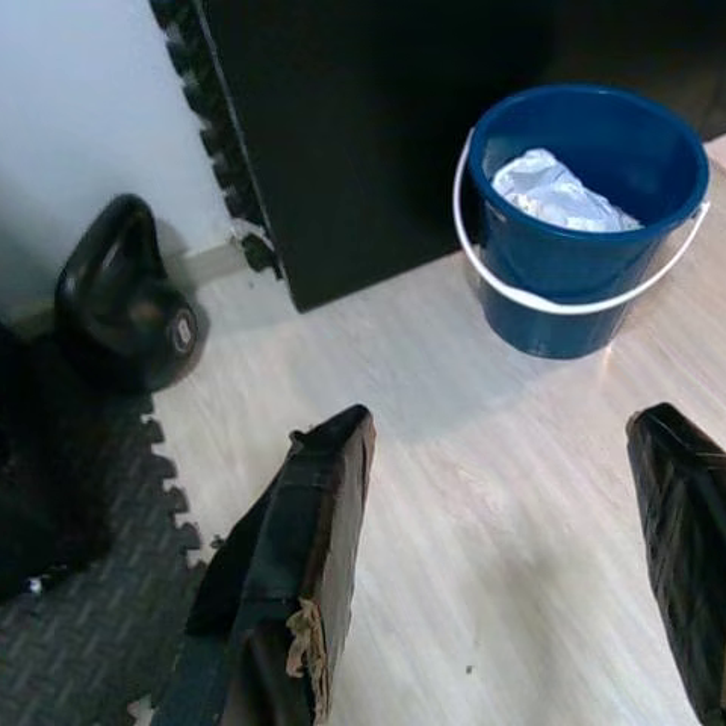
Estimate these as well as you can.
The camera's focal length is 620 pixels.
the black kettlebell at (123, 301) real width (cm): 15
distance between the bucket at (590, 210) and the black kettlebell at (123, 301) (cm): 63
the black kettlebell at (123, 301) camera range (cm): 77
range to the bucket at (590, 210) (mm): 858
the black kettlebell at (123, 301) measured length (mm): 221
